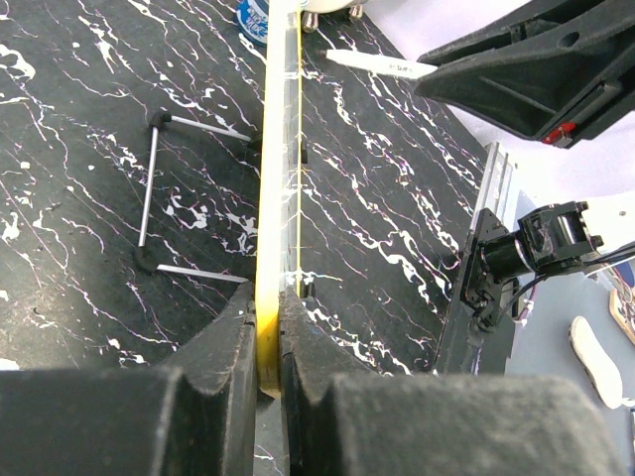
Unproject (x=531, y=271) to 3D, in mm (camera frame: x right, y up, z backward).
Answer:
(289, -45, -612)

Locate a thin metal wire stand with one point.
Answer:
[150, 189]

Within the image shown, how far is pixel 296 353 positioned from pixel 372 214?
469mm

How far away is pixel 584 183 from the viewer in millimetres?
836

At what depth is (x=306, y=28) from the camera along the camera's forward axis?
58.7 centimetres

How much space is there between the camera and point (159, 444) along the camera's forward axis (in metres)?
0.033

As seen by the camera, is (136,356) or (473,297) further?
(473,297)

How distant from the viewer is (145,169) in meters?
0.372

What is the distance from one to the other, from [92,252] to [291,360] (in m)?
0.291

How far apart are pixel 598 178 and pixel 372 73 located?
0.470 meters

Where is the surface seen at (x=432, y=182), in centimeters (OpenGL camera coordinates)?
(16.9, 8.2, -66.1)

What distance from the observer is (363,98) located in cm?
63.0

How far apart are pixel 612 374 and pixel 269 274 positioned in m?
0.855

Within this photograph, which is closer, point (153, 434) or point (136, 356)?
point (153, 434)

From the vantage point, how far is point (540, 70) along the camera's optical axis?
242mm

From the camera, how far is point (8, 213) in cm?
28.9

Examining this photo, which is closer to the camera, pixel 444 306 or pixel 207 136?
pixel 207 136

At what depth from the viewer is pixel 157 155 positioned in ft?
1.262
